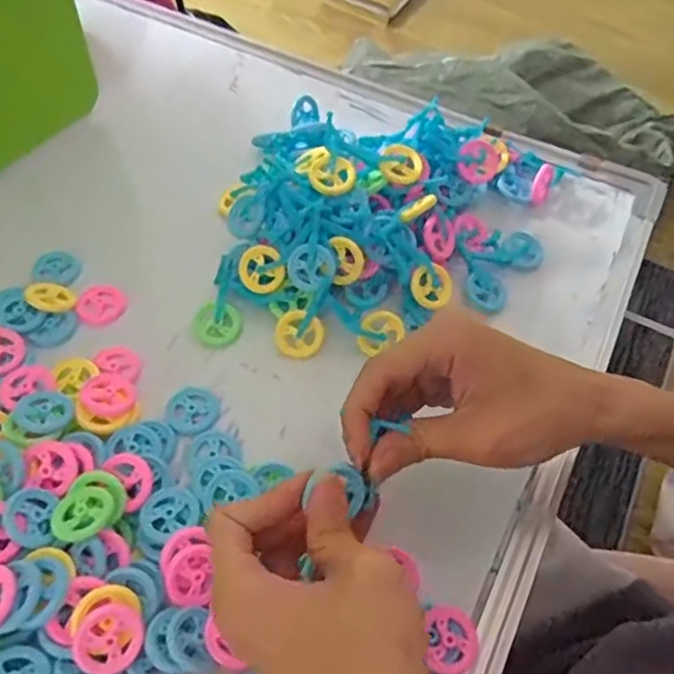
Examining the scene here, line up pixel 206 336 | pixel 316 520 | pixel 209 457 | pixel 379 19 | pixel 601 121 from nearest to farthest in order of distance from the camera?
pixel 316 520, pixel 209 457, pixel 206 336, pixel 601 121, pixel 379 19

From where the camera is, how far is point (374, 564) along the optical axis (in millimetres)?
234

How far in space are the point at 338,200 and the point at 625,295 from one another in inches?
8.31

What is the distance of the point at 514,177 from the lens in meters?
0.489

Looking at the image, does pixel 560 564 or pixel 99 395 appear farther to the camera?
pixel 560 564

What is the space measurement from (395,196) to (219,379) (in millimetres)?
171

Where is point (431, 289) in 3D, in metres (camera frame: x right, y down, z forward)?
(0.061, -0.030, 0.406)

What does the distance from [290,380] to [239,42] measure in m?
0.358

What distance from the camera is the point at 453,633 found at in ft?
0.987

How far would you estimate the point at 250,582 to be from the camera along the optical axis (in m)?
0.237

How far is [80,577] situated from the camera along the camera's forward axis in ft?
0.952

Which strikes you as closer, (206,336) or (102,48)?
(206,336)

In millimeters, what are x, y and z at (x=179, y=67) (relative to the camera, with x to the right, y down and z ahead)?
(-143, -245, 576)

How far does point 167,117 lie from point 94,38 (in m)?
0.094

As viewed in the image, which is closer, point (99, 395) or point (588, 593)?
point (99, 395)

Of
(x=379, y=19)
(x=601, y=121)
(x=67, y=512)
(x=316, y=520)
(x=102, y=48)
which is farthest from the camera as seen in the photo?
(x=379, y=19)

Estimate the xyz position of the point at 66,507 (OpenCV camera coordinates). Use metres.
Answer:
(-0.133, 0.084, 0.310)

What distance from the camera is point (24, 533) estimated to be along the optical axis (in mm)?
299

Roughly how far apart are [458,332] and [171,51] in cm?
44.7

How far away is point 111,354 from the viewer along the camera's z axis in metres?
0.388

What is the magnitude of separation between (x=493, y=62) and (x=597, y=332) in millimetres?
745

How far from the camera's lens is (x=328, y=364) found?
0.395m

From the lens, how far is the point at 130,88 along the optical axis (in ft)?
1.866
